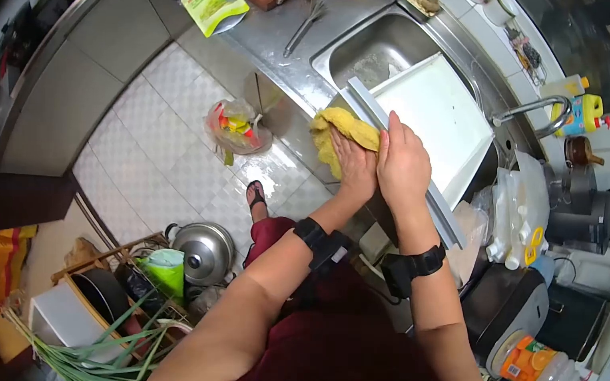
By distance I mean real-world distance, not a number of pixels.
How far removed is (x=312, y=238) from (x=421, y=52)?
0.700 m

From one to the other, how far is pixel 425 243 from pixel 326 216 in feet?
0.519

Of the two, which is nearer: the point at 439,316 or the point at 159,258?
the point at 439,316

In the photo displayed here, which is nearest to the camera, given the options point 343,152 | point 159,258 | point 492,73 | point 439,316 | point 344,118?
point 439,316

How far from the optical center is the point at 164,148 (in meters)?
1.240

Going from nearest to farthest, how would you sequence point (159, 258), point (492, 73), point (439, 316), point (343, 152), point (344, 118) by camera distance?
point (439, 316) < point (344, 118) < point (343, 152) < point (492, 73) < point (159, 258)

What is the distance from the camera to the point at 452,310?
0.291 metres

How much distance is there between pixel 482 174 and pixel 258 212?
0.993 m

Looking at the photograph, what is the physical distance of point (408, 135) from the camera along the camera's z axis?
0.332 metres

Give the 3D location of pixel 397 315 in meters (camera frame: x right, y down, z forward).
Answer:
(0.193, 0.267, 0.449)

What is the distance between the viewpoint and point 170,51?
122.9 centimetres

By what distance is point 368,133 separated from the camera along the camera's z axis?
1.209 feet

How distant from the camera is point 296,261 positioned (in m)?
0.360

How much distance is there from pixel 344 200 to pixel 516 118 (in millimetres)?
780

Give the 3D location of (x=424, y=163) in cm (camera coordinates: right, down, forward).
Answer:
(17.0, -3.8, 32.2)

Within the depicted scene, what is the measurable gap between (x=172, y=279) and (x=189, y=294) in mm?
184

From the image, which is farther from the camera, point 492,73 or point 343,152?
point 492,73

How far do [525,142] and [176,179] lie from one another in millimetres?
1656

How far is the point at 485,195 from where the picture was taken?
0.569 metres

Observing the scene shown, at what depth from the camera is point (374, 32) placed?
642mm

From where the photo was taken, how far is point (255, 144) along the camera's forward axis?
41.15 inches

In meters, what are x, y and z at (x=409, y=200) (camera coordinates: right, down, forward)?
(0.143, 0.014, 0.318)

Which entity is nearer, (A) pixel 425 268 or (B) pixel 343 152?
(A) pixel 425 268
